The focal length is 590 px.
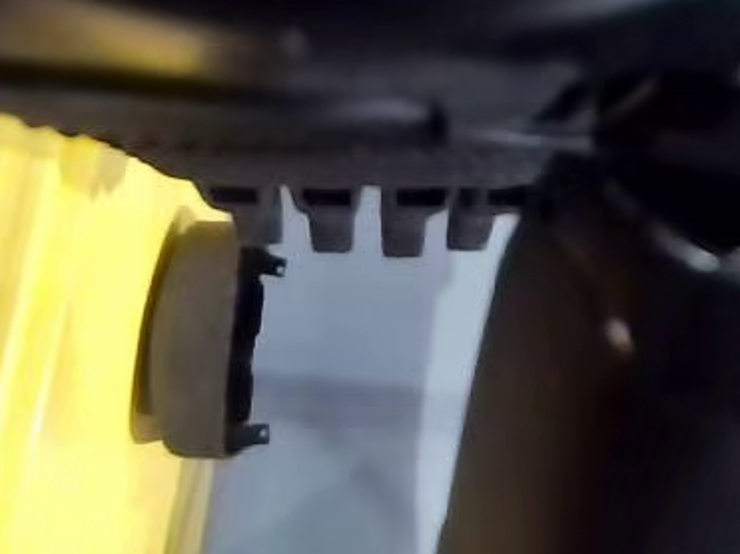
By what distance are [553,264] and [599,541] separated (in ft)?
0.078

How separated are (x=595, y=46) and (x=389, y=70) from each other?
16 millimetres

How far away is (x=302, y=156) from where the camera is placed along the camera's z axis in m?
0.067

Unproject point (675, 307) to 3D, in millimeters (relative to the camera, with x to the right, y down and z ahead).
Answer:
(22, 2, 43)

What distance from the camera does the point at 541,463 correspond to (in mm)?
53

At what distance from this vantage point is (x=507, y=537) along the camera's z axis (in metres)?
0.056

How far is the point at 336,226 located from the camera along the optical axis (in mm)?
116

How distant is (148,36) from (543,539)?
53mm

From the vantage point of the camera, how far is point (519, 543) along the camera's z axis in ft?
0.180

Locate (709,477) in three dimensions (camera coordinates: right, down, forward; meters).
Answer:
(0.025, 0.015, 0.043)

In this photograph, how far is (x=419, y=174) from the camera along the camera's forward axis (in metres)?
0.071

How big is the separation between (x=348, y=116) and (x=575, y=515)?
3.9cm

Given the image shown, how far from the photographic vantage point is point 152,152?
67 mm

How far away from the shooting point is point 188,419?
30.4 cm

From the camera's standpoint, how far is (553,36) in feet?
0.148

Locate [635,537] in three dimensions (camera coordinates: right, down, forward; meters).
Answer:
(0.021, 0.021, 0.046)

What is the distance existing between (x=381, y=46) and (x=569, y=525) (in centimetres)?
4.2

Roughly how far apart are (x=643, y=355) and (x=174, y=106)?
0.143 ft
